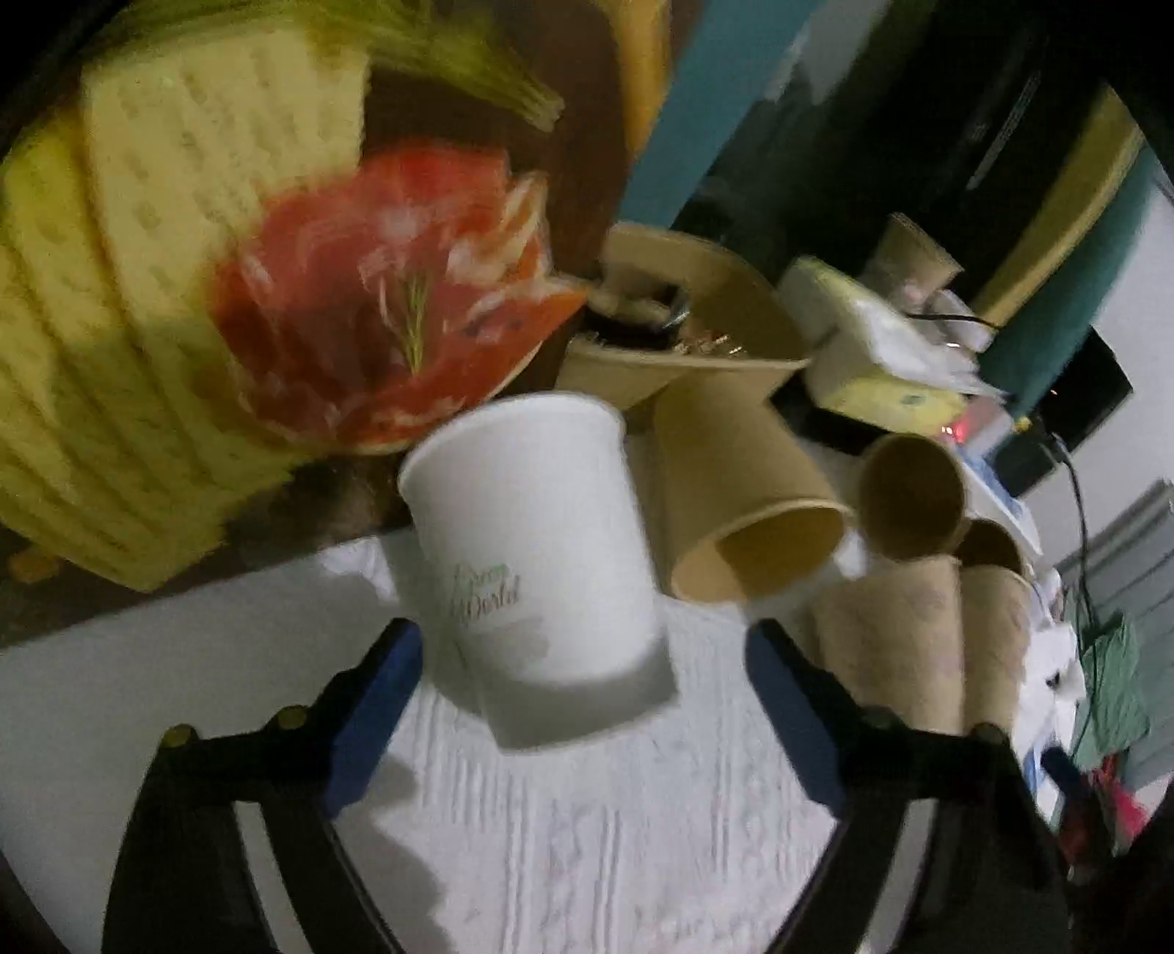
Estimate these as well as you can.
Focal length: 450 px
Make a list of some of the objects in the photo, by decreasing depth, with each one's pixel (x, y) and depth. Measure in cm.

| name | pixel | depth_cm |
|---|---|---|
| brown paper cup | [907, 267] | 26.9 |
| brown cardboard container | [728, 296] | 25.7 |
| brown paper cup | [912, 498] | 20.9 |
| brown paper cup | [892, 637] | 13.8 |
| brown paper cup | [748, 514] | 13.3 |
| white paper cup | [524, 509] | 11.3 |

